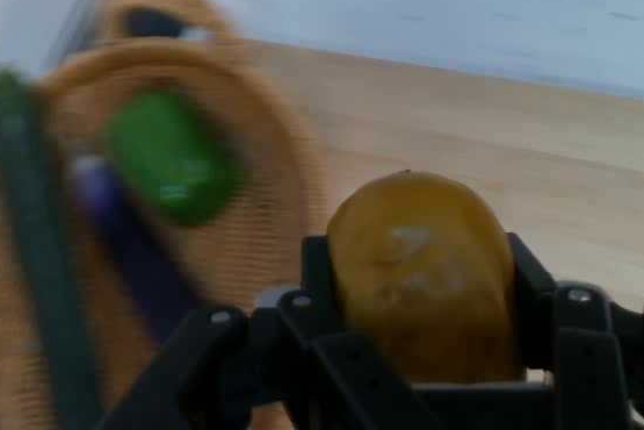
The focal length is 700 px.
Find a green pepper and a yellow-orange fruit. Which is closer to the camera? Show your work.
Green pepper: at (168, 155), depth ≈ 43.4 cm
Yellow-orange fruit: at (424, 272), depth ≈ 14.5 cm
Comparison: 14.5 < 43.4
Closer to the camera: yellow-orange fruit
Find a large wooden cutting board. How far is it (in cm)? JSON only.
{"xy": [465, 128], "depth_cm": 46.4}
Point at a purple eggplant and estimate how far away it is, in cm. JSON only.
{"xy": [130, 244], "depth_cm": 47.8}
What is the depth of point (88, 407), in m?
0.40
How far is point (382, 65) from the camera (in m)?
0.49
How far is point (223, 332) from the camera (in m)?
0.13
